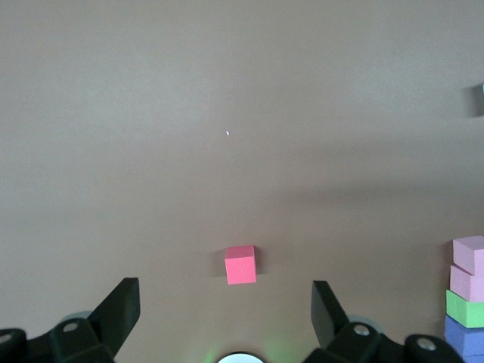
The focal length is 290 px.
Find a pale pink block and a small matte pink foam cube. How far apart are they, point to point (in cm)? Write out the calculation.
Pale pink block: at (470, 247), depth ≈ 61.2 cm
Small matte pink foam cube: at (240, 256), depth ≈ 61.5 cm
Gap across the image ≈ 48.4 cm
Depth gap = 61.5 - 61.2 = 0.3 cm
Straight-line distance = sqrt(gap across the image^2 + depth gap^2) = sqrt(48.4^2 + 0.3^2) = 48.4 cm
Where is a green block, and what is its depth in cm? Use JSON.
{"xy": [467, 313], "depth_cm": 63.0}
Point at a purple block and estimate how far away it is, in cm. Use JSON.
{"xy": [464, 339], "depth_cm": 64.6}
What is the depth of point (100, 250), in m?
0.667
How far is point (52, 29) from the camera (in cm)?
56.7
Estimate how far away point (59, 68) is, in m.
0.582
